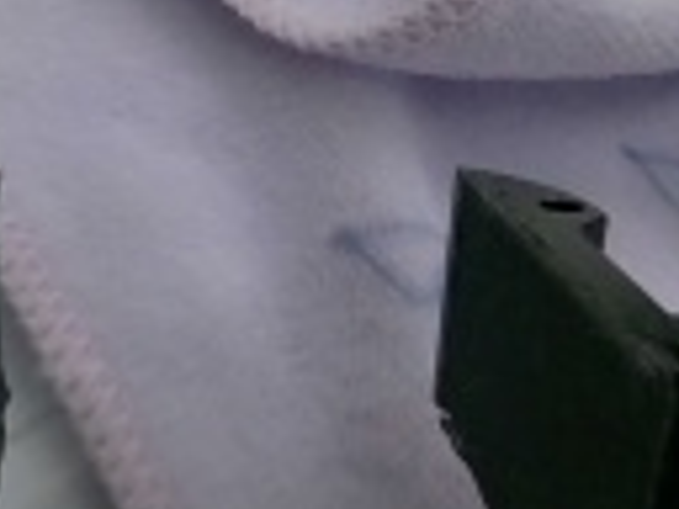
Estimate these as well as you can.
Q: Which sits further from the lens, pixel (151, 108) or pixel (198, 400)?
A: Pixel (151, 108) is deeper.
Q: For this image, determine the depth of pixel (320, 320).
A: Depth: 11.9 centimetres.
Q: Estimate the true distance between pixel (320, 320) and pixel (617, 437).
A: Roughly 4.4 centimetres in a straight line.
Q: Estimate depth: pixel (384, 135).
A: Roughly 14.2 centimetres.
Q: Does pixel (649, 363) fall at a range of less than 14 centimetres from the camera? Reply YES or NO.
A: YES.
